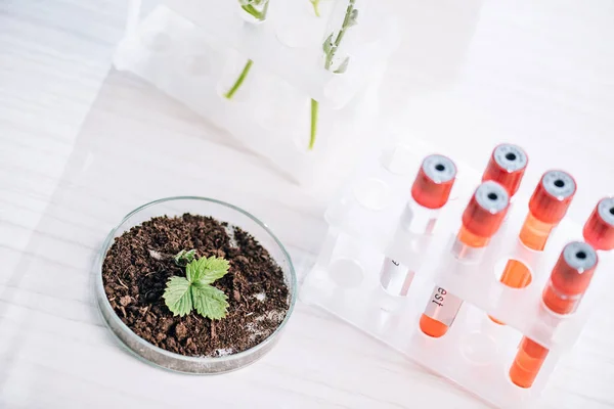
(1) Could you tell me whether the plastic container located at (x=436, y=265) would fit into a gap 4.7 centimeters wide?
Solution: No
(2) Width of the dark brown soil please. Tell me briefly.
Solution: About 9.4 centimeters across.
(3) What's the actual width across the green leaves in container located at (x=199, y=289)? Tell me briefly.
Solution: 3.7 centimeters or so.
